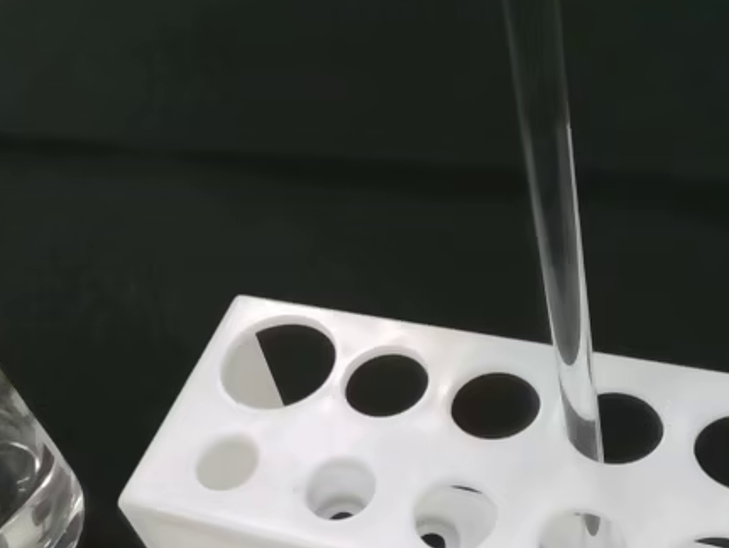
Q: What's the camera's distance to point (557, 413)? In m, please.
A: 0.245 m
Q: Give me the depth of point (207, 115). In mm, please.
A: 513 mm
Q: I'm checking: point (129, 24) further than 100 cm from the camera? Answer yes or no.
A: No
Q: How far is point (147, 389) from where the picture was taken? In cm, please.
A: 39.4 cm
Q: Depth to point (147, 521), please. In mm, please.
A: 250 mm
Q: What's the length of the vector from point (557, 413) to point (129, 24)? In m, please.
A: 0.422 m
